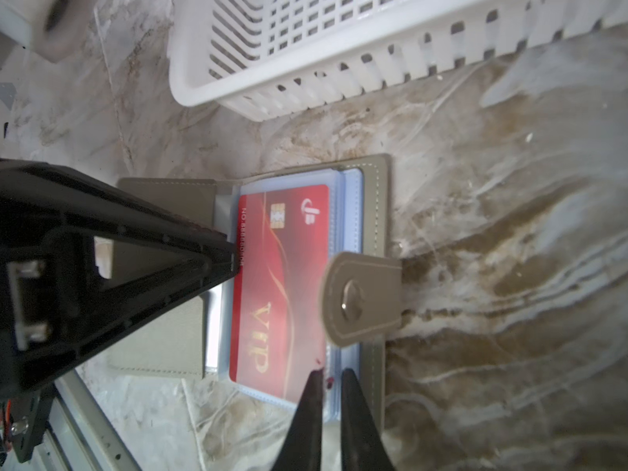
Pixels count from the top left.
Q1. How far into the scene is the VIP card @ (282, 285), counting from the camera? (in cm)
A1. 11.4 cm.

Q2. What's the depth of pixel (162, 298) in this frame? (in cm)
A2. 11.3 cm.

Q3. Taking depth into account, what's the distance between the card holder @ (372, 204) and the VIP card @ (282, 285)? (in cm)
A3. 4.9 cm.

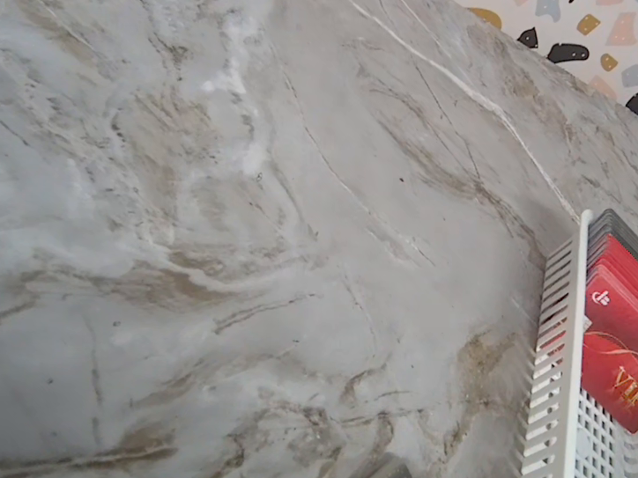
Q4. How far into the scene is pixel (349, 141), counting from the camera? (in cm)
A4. 33.3 cm.

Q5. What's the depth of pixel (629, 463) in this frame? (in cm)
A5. 33.3 cm.

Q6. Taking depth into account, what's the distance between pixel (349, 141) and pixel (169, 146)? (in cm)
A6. 10.6 cm.

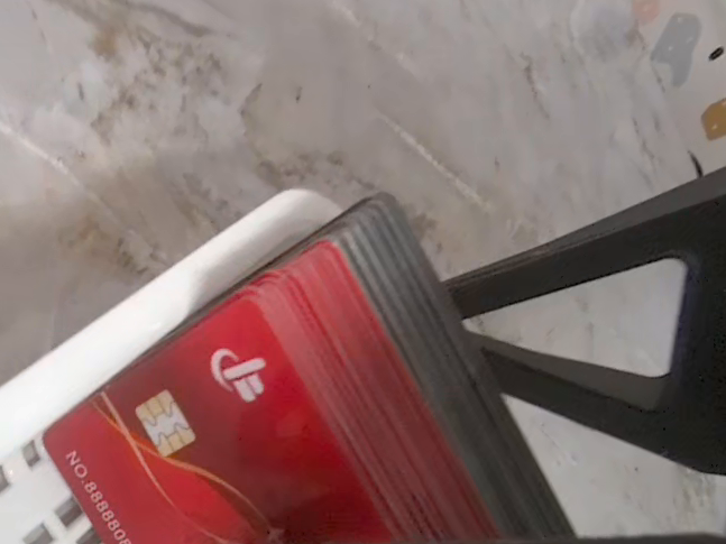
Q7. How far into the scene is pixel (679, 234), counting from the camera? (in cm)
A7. 19.0 cm.

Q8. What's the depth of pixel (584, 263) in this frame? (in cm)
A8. 19.5 cm.

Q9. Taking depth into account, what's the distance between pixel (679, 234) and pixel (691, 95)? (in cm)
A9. 44.3 cm.

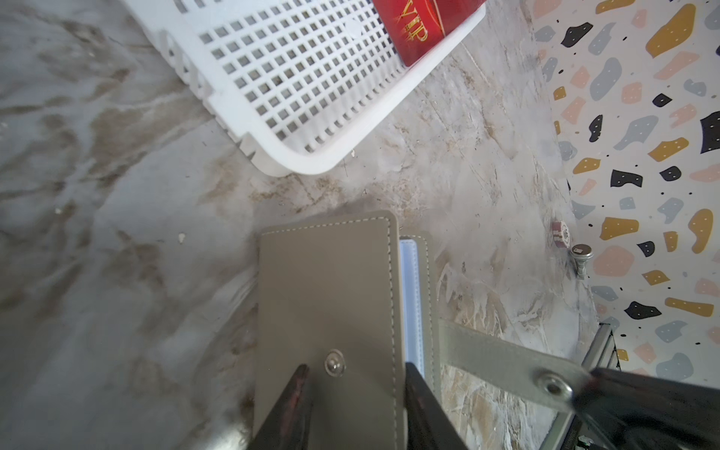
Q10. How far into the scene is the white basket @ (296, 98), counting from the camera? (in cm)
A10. 14.1 cm.

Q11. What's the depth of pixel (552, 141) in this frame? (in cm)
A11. 43.4 cm.

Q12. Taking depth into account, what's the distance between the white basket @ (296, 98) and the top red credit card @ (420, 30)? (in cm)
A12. 12.4 cm.

